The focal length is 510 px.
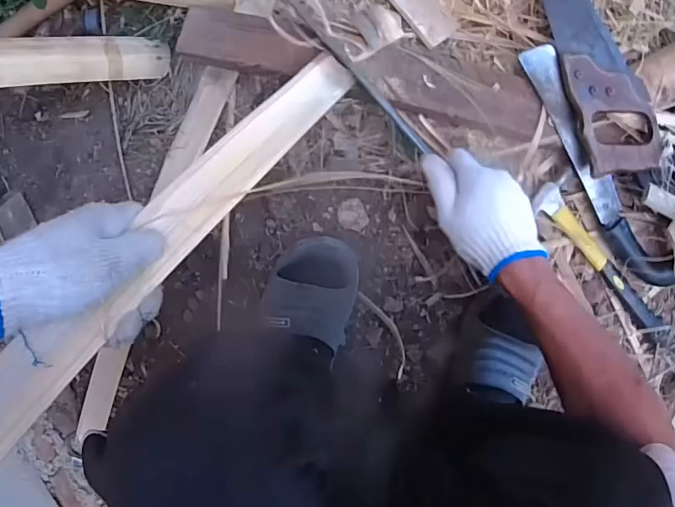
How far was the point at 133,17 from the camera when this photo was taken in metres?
0.564

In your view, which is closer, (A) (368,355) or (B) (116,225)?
(B) (116,225)

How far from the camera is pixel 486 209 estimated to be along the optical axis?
46.1 cm

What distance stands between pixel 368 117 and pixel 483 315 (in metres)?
0.266

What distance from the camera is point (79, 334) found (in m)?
0.305

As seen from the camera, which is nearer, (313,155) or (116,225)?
(116,225)

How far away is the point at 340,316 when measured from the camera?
1.954 ft

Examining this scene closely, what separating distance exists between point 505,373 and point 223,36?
500 mm

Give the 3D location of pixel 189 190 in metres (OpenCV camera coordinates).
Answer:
(-0.117, -0.047, 0.385)

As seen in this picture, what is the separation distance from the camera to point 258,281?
620mm

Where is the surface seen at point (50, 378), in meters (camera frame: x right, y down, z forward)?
(-0.188, 0.090, 0.289)

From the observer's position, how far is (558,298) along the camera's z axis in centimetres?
41.6

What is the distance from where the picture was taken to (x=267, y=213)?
0.614 meters

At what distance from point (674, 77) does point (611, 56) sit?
8.6 cm

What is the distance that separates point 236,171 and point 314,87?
0.129 meters

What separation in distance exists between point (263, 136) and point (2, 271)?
254mm

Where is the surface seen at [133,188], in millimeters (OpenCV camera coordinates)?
(-254, -74, 588)

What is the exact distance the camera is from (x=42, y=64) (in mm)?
419

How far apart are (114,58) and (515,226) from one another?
464 millimetres

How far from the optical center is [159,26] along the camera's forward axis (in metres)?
0.555
